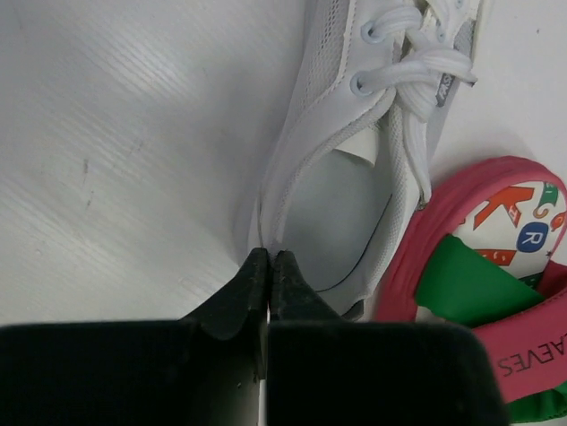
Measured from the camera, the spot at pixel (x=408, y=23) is 5in away.
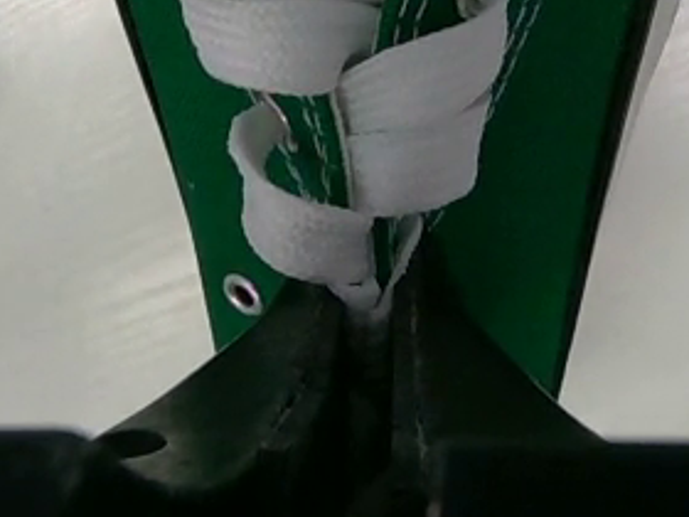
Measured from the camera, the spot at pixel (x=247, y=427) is 3in away.
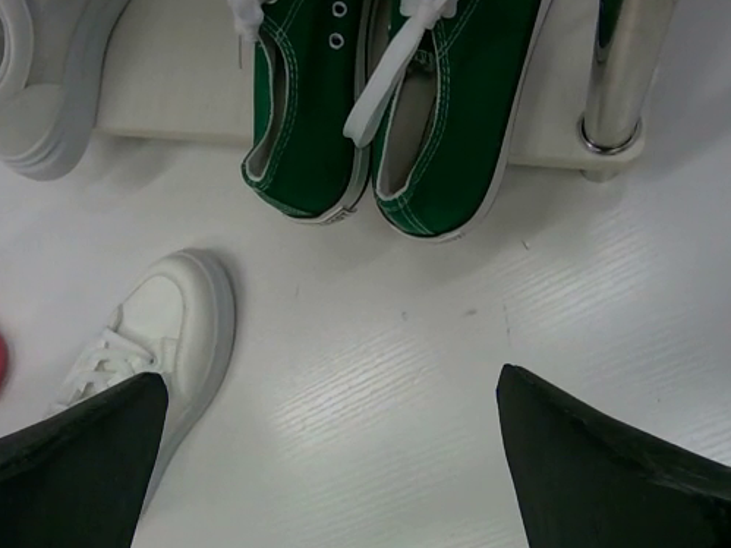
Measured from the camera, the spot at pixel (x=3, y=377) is 20in away.
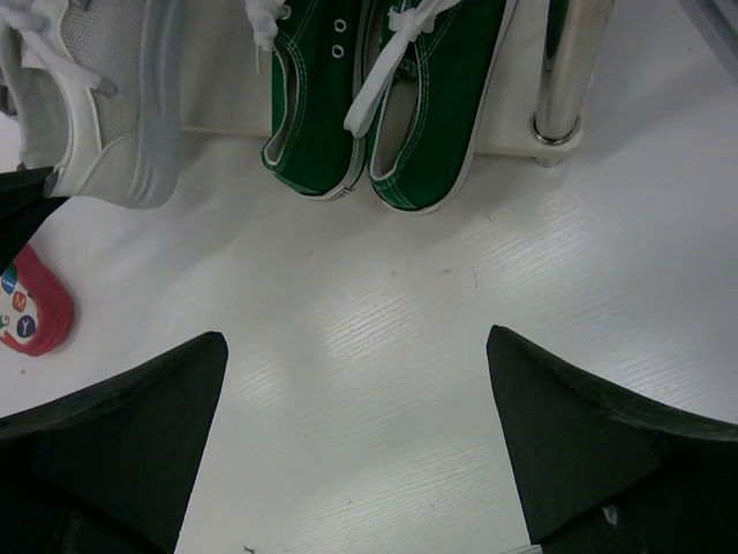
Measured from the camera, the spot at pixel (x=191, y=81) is 15in away.
